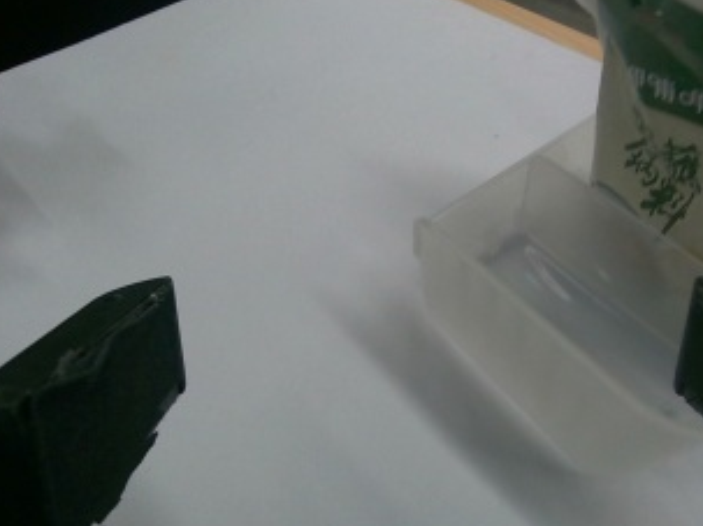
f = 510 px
**Question:** What's the 3D distance the box at (541, 358) to point (509, 267)? [inches] Digits only.
**Answer:** 4

**Question:** What distance is point (200, 177) from the camera at? [inches] Digits only.
**Answer:** 14

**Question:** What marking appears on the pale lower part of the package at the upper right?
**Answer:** It has dark green brush-style characters printed on it.

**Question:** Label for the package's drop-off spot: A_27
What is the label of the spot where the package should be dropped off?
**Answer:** A_27

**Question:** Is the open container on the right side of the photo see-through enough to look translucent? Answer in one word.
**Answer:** Yes

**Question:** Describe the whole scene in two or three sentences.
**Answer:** A pale, open plastic container sits on a white surface, with a green and cream package at its far end in the upper right. Dark gripper fingers show at the left and right edges, and soft shadows fall across the surface. A strip of light wood-coloured edging is visible at the top.

